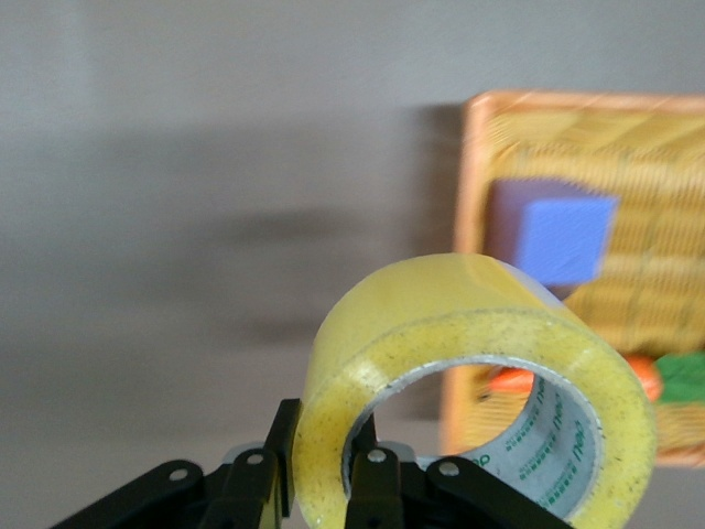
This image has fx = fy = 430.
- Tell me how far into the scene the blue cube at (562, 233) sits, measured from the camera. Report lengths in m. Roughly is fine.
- Approximately 0.28 meters.
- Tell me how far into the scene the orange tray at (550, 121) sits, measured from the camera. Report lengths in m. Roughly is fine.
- Approximately 0.27 meters.
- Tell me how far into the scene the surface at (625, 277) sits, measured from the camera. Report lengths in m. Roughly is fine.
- Approximately 0.36 meters.
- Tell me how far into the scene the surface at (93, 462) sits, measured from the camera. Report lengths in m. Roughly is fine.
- Approximately 0.42 meters.
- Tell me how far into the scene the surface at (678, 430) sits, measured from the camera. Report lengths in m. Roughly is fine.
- Approximately 0.37 meters.
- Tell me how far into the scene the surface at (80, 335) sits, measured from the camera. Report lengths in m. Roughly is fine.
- Approximately 0.37 meters.
